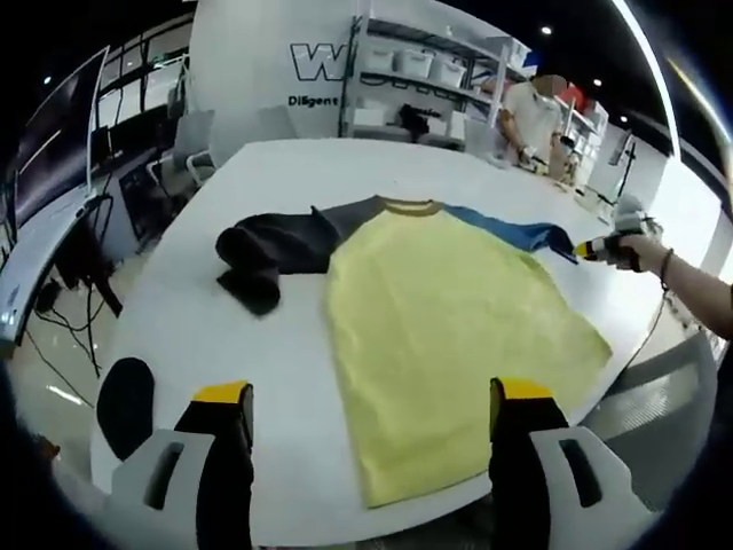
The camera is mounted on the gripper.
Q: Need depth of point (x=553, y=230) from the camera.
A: 424 mm
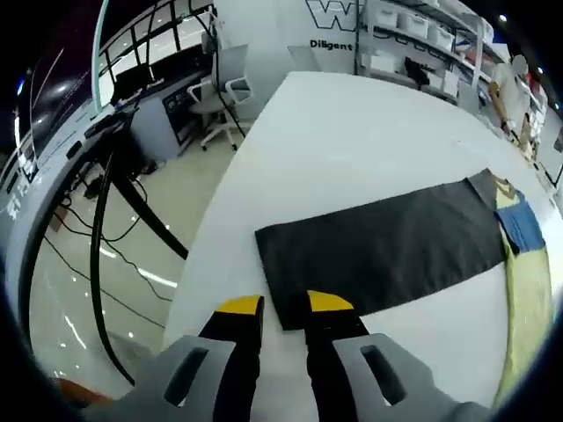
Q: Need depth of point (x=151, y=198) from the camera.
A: 1327 mm
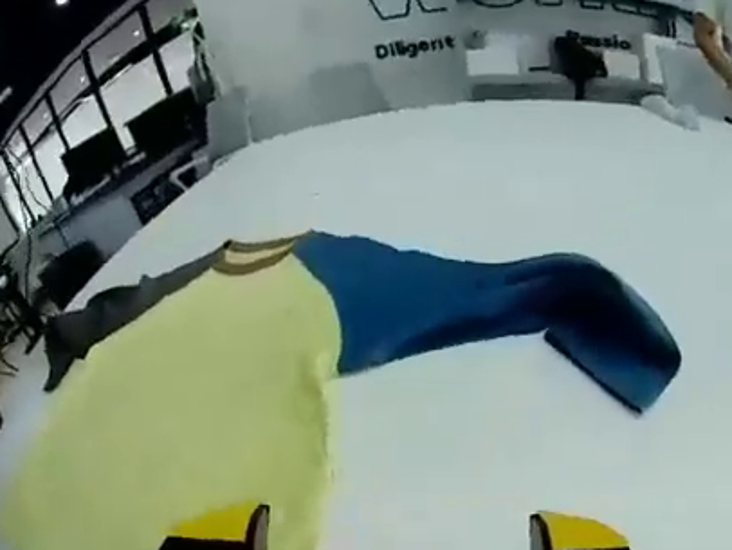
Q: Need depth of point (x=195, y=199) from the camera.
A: 794 mm
